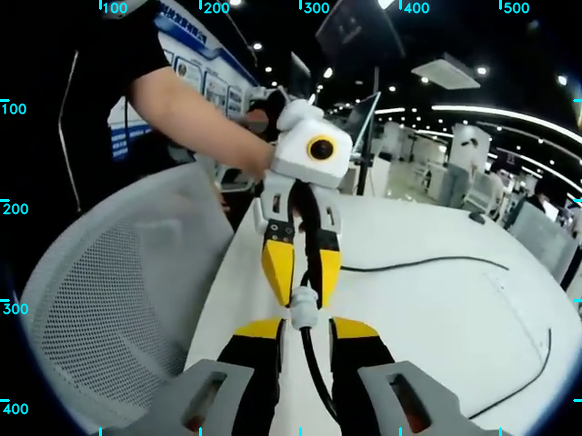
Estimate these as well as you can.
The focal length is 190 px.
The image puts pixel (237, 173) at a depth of 161 centimeters.
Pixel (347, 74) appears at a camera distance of 339 centimeters.
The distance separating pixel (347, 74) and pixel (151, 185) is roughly 491 centimeters.
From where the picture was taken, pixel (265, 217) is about 17 centimeters away.
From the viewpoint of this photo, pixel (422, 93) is 300 centimeters away.
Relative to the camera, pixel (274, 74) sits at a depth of 356 centimeters.
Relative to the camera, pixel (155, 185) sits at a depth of 23 centimeters.
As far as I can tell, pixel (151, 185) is 22 centimeters from the camera.
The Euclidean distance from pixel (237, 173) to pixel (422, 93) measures 456 centimeters.
